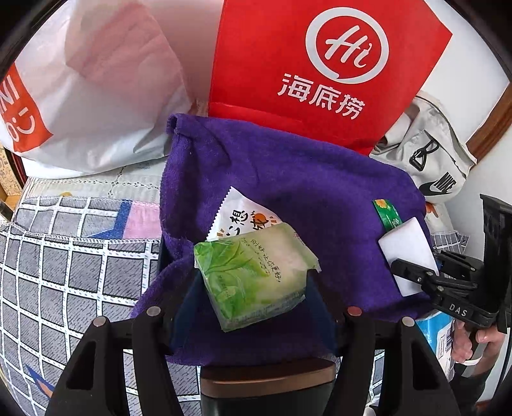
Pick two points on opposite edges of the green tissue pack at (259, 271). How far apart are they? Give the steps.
Actual span ~ 5.8 cm
Edge pixels: (246, 233), (275, 316)
Span in pixels = sqrt((275 - 246)**2 + (316 - 233)**2) = 88 px
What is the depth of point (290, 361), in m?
0.10
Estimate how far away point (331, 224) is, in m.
0.20
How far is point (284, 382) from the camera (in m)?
0.07
